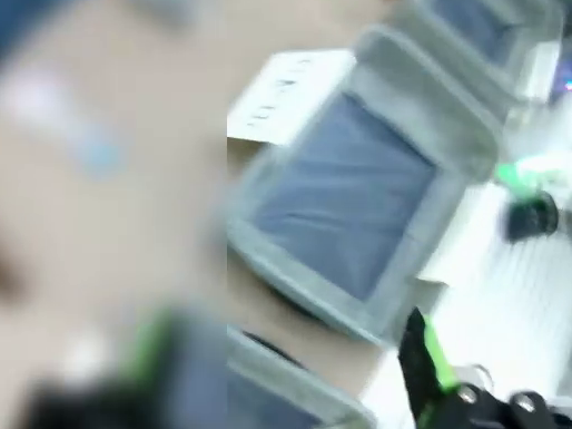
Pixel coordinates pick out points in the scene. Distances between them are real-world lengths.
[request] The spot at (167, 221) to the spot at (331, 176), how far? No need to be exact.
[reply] 0.19 meters
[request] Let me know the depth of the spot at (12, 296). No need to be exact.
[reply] 0.35 meters
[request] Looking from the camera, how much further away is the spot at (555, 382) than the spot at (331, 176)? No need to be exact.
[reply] 0.21 meters
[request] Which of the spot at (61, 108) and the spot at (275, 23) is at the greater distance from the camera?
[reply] the spot at (275, 23)
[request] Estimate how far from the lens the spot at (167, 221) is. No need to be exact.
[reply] 0.41 meters
